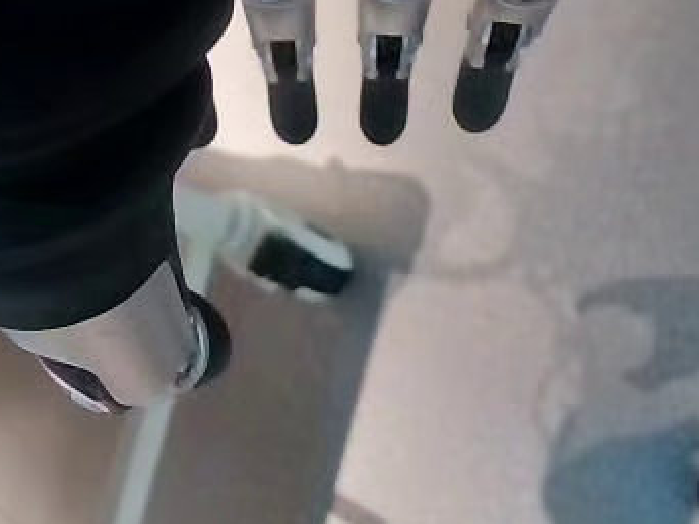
- lens-to-pixel x=620, y=415 distance: 52.0 centimeters
- pixel x=630, y=388 depth from viewpoint: 51.8 centimeters
- pixel x=509, y=3 distance to camera: 14.4 centimeters
- pixel x=643, y=220 to pixel x=612, y=122 dist: 8.8 centimeters
- d(pixel x=620, y=415, pixel x=509, y=3): 45.3 centimeters
- estimated depth of pixel x=643, y=220: 53.0 centimeters
